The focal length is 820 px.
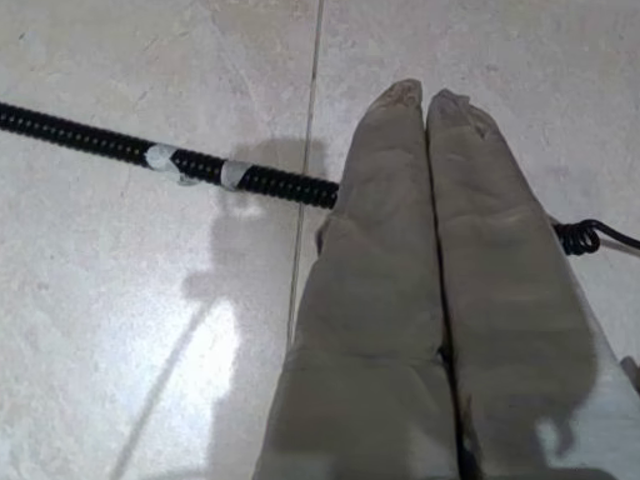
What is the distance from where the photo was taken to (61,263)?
25.63 inches

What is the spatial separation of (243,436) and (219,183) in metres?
0.193

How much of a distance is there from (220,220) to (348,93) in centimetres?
14.2

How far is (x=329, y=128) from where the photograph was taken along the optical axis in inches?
25.67

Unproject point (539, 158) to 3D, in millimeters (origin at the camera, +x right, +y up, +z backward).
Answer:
(173, 65, -643)

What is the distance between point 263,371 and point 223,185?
0.475ft

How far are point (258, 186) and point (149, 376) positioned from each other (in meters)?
0.168

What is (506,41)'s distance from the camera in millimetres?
650

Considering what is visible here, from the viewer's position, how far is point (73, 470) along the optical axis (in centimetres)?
64.7

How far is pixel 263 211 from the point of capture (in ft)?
2.123

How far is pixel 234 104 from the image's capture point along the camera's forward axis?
65.5cm

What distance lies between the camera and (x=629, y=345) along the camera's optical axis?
2.071 feet

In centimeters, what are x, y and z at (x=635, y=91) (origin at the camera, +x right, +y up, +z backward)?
(25.3, 11.9, -64.4)

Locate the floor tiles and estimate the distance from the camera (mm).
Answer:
(49,336), 650 mm

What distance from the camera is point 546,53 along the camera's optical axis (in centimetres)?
64.9

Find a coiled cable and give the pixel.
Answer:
(74, 138)
